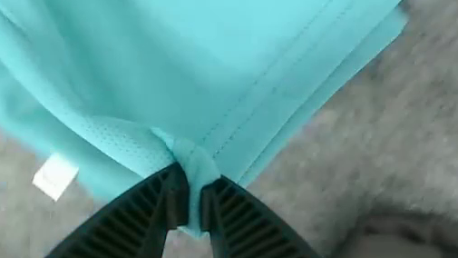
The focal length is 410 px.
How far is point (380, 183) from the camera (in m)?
0.203
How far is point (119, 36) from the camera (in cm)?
16.6
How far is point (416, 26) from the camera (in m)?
0.172
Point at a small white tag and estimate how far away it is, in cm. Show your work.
Pixel: (57, 172)
Edges: (42, 165), (67, 185)
Size in the image = √((67 - 42)² + (185 - 165)²) = 32 px
Actual size ≈ 1.6 cm
Distance = focal length × actual size / size in the image = 410 × 1.6 / 32 = 20.5 cm
